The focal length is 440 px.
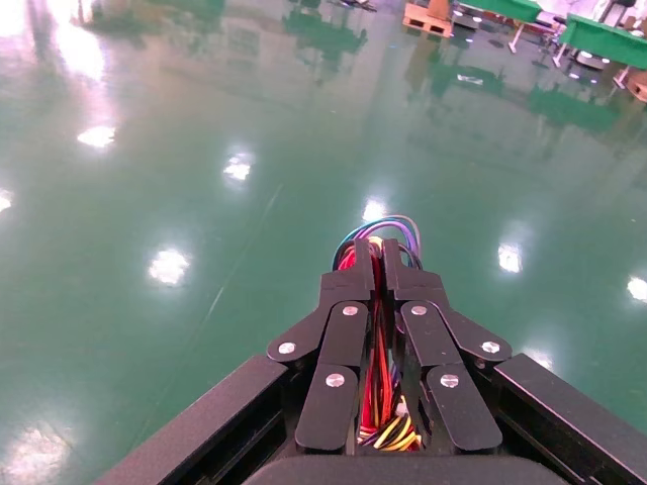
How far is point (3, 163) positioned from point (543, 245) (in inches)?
103.65

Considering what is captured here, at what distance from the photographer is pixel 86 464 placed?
45.25 inches

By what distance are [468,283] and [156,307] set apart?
1.315 metres

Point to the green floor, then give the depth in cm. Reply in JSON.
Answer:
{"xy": [117, 202], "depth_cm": 191.5}

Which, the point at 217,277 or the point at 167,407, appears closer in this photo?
the point at 167,407

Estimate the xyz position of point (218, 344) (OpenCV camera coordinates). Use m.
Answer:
(-0.346, 0.338, 1.485)

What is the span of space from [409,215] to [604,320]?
1047mm

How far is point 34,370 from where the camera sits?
4.294ft

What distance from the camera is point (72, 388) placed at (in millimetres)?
1288

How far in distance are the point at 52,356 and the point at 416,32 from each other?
5558 mm

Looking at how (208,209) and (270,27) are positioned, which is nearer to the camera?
(208,209)

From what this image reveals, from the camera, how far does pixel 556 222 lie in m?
2.576

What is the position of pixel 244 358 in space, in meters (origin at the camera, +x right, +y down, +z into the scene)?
(-0.259, 0.381, 1.464)

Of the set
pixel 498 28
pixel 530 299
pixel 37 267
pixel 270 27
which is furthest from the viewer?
pixel 498 28

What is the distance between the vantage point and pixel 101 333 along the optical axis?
4.697ft

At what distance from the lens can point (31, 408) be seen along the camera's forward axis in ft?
4.035

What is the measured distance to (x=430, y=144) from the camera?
3.052 m

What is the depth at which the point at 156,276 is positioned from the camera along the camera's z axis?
5.418ft
